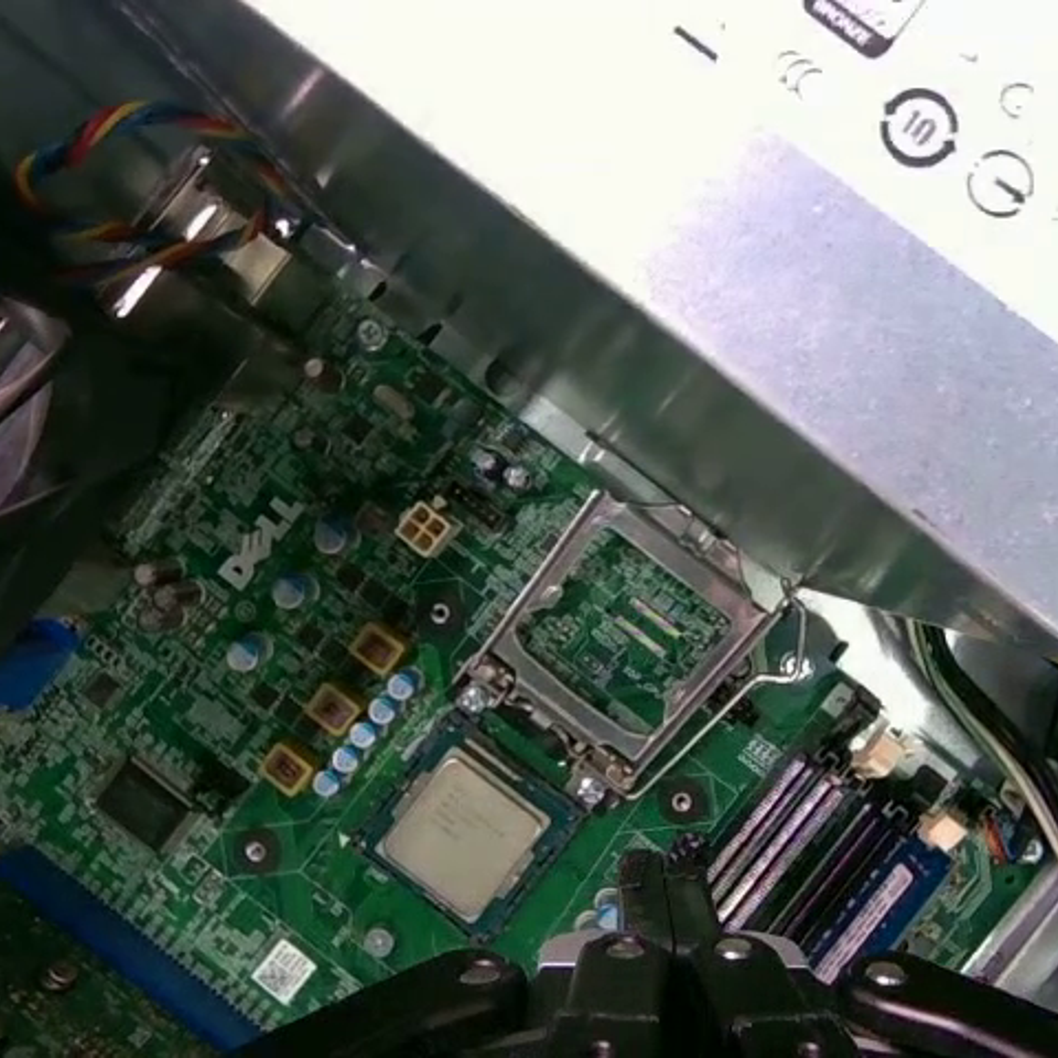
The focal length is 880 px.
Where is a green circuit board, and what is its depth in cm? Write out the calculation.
Position in the image: (137, 772)
Endpoints: (209, 986), (581, 472)
Apparent size = √((581 - 209)² + (986 - 472)²) = 634 px
Physical size ≈ 15.8 cm
Distance from the camera = focal length × physical size / apparent size = 880 × 15.8 / 634 = 21.9 cm
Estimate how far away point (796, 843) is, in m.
0.210
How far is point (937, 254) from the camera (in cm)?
7.3
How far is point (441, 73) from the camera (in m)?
0.073
